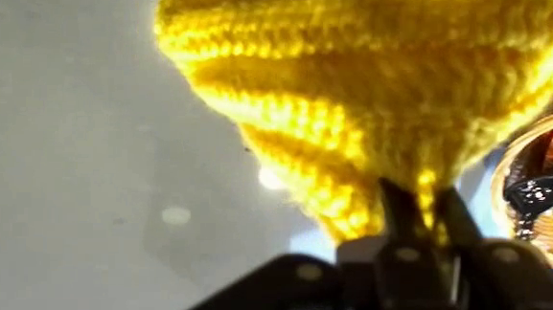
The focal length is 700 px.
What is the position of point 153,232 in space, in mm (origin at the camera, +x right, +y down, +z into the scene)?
(-123, 78, 711)

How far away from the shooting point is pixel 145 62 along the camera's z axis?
0.549 metres

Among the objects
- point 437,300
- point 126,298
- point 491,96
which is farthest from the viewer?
point 126,298

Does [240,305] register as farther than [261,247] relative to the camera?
No

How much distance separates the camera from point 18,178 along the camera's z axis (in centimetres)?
65.6

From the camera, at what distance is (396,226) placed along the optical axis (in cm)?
14.3

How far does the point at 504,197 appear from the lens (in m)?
0.582

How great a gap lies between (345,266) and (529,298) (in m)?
0.033

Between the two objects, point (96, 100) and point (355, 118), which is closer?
point (355, 118)

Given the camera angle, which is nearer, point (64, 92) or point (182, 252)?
point (64, 92)

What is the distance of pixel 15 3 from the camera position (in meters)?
0.512

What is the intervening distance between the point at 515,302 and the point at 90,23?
18.25 inches

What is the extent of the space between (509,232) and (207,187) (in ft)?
0.902

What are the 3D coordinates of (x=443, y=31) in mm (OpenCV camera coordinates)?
(37, -28, 155)

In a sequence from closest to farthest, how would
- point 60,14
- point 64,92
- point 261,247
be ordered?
point 60,14, point 64,92, point 261,247

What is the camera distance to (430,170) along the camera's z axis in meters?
0.152

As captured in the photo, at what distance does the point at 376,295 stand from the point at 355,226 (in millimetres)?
43

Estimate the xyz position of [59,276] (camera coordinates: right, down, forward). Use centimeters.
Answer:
(-23.6, 13.3, 77.4)

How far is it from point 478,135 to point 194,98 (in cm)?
43.9

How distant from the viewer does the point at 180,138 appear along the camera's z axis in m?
0.612

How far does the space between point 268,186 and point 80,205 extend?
18.4cm

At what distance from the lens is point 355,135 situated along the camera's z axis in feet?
0.521

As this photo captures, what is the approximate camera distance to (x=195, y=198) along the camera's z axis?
26.41 inches
